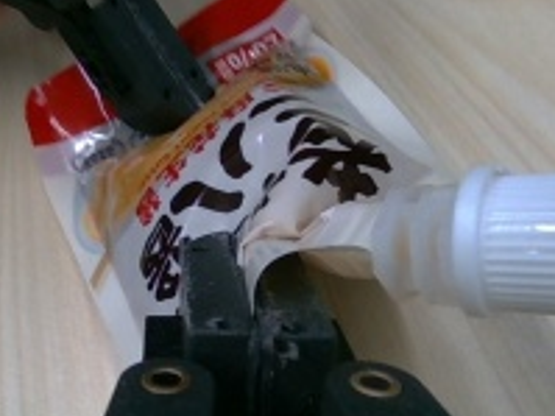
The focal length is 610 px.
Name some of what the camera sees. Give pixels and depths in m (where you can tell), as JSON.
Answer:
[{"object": "white screw cap", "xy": [545, 244]}, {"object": "pouch", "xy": [255, 168], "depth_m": 0.103}]

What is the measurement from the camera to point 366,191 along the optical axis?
94 mm

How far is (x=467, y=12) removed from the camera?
190 mm

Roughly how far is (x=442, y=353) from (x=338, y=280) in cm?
2.6

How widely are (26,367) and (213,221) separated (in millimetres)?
76

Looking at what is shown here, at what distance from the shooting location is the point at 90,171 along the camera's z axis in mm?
169

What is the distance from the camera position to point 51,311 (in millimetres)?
154

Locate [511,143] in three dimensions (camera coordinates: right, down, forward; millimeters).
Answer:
(56, -15, 161)

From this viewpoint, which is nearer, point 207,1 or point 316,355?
point 316,355

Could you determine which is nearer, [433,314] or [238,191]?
[238,191]

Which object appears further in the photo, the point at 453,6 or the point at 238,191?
the point at 453,6

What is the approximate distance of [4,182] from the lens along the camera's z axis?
18.3 centimetres

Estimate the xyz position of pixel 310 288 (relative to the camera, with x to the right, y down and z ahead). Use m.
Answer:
(0.005, 0.012, 0.090)

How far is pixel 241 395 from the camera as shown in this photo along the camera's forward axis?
77 mm

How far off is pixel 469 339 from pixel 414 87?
0.074m

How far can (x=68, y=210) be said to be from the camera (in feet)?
0.555

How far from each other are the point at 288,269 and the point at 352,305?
1.89 inches

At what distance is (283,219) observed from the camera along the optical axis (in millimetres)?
94
